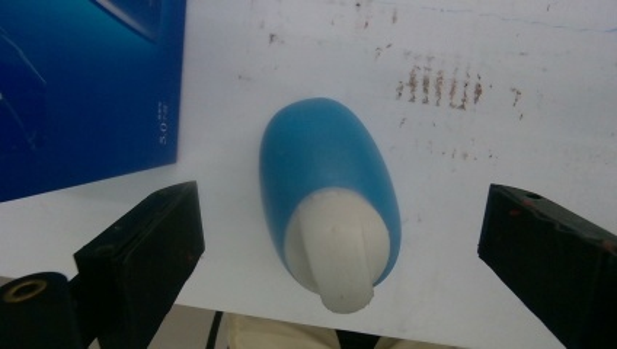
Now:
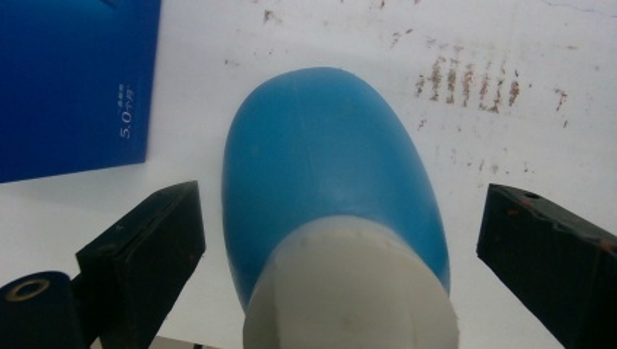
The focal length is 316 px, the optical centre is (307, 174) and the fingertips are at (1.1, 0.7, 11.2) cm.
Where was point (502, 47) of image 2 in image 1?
[466, 55]
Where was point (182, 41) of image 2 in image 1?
[203, 61]
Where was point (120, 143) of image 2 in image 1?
[157, 148]
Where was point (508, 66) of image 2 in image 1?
[472, 71]
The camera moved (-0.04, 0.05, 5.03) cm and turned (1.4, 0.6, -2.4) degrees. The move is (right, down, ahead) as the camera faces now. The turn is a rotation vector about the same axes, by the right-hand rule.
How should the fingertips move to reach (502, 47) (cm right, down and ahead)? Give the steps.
In image 1: (466, 55)
Lens distortion: small
With the camera's turn undone = (466, 55) rotated by (-1.4, -0.6, 2.4) degrees = (465, 71)
Disparity in x = 465 − 502 = -37 px
Pixels from centre = 465 − 307 = 158 px
Depth = (focal length × move right − pixels from centre × move ahead) ÷ disparity = (316 × (-0.04) − 158 × 5.03) ÷ (-37) = (-12.64 − 794.74) ÷ (-37) = -807.38 ÷ (-37) = 21.8 cm
Right of the camera ≈ 13.6 cm
Down from the camera ≈ -8.9 cm
From the fingertips = (right, down, depth) − fingertips = (13.6, -8.9, 21.8) − (1.1, 0.7, 11.2) = (12.5, -9.6, 10.6) cm
Between the fingers? no
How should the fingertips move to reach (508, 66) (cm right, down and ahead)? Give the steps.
In image 1: (472, 71)
Lens distortion: small
With the camera's turn undone = (472, 71) rotated by (-1.4, -0.6, 2.4) degrees = (471, 87)
Disparity in x = 471 − 508 = -37 px
Pixels from centre = 471 − 307 = 164 px
Depth = (focal length × move right − pixels from centre × move ahead) ÷ disparity = (316 × (-0.04) − 164 × 5.03) ÷ (-37) = (-12.64 − 824.92) ÷ (-37) = -837.56 ÷ (-37) = 22.6 cm
Right of the camera ≈ 14.6 cm
Down from the camera ≈ -7.9 cm
From the fingertips = (right, down, depth) − fingertips = (14.6, -7.9, 22.6) − (1.1, 0.7, 11.2) = (13.5, -8.6, 11.4) cm
Between the fingers? no
